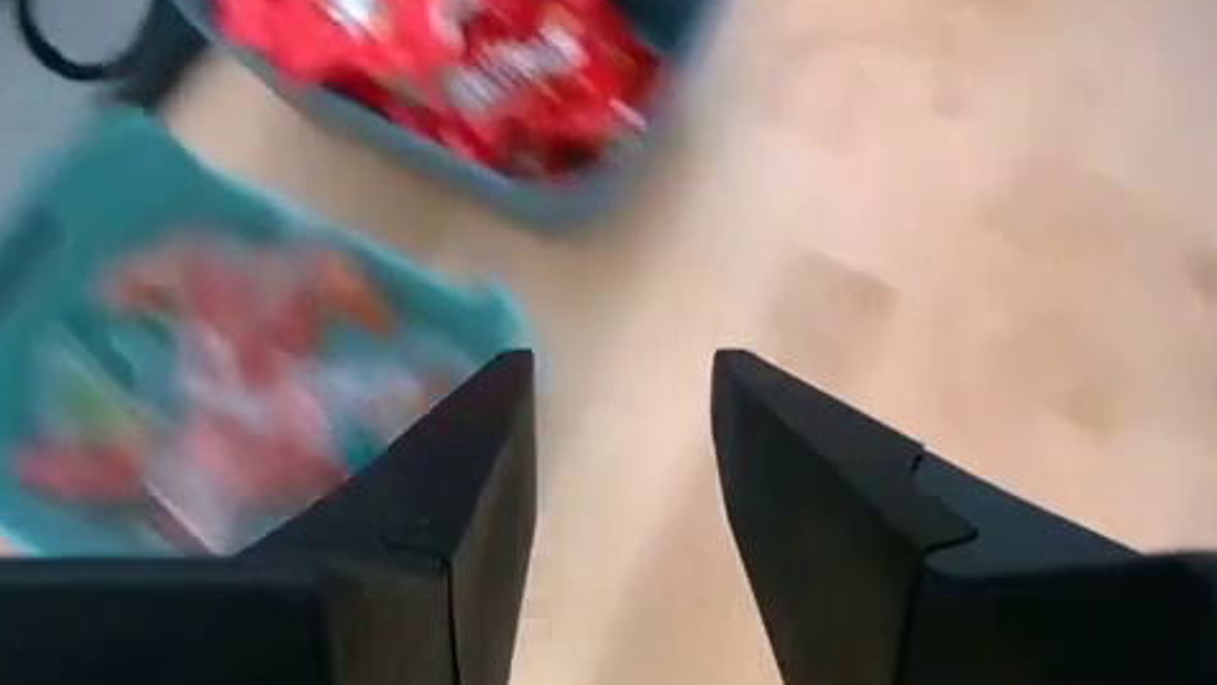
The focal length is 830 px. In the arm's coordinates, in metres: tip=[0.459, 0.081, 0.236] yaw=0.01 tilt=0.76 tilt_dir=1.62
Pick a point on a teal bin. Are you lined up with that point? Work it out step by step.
Teal bin: at (129, 190)
Going straight down, the gripper lands at: (612, 537)
Error right in the image ≈ -0.193 m
Error up in the image ≈ 0.130 m
Image right, in the arm's axes = (cos(yaw), sin(yaw)) = (cos(0.01), sin(0.01)) = (1.000, 0.010)
Image up, in the arm's axes = (-sin(yaw), cos(yaw)) = (-0.010, 1.000)
Move = error right × image right + error up × image up = -0.193 × (1.000, 0.010) + 0.130 × (-0.010, 1.000) = (-0.194, 0.128) m
Goal = tip + move = (0.459, 0.081) + (-0.194, 0.128) = (0.265, 0.209) m
Length of the move = √((-0.194)² + 0.128²) = 0.232 m
Lined up (within 0.02 m)? 0.232 ≥ 0.02, so no
